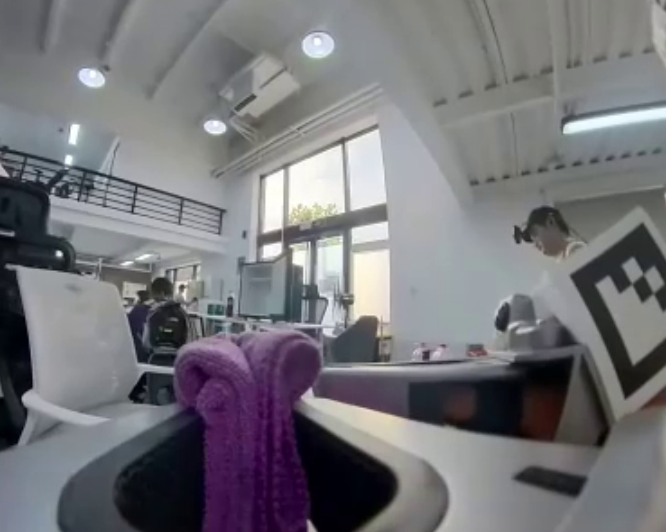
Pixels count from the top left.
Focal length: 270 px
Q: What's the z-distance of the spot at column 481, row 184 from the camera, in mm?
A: 3897mm, roughly.
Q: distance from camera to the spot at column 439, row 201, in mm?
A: Its depth is about 4186mm.
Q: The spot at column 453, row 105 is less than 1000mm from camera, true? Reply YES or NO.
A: NO.
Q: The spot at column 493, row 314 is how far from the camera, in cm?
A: Somewhere near 366.4cm.
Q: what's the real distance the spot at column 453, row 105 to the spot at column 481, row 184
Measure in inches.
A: It's about 76.9in.
